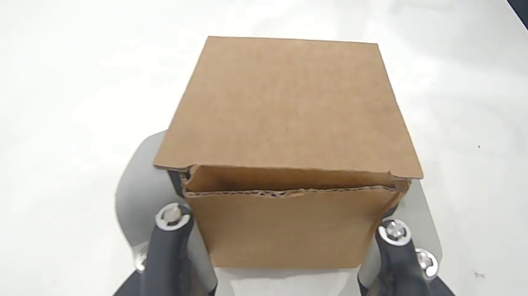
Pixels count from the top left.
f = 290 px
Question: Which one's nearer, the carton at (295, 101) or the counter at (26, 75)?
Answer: The carton.

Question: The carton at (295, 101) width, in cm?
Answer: 8.9 centimeters.

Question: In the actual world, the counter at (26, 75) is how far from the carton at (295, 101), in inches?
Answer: 10.3 inches.

